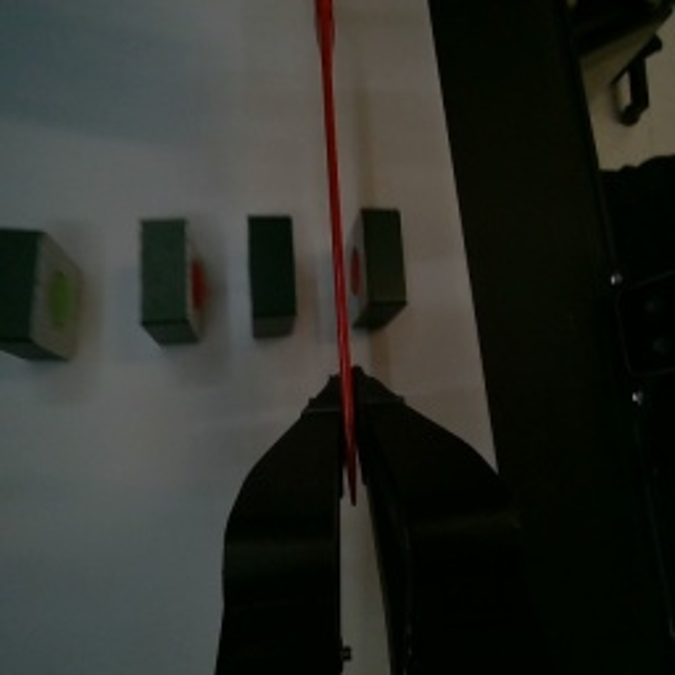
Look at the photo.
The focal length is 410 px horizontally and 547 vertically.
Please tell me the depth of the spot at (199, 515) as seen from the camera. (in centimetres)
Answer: Around 16.8 cm
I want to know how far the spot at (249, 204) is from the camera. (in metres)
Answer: Around 0.190 m
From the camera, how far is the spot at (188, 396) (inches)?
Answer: Around 6.9 in
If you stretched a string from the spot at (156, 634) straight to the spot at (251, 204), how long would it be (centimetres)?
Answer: Around 14.2 cm
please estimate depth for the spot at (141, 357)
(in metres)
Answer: Around 0.173 m
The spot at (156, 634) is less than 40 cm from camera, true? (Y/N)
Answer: Y
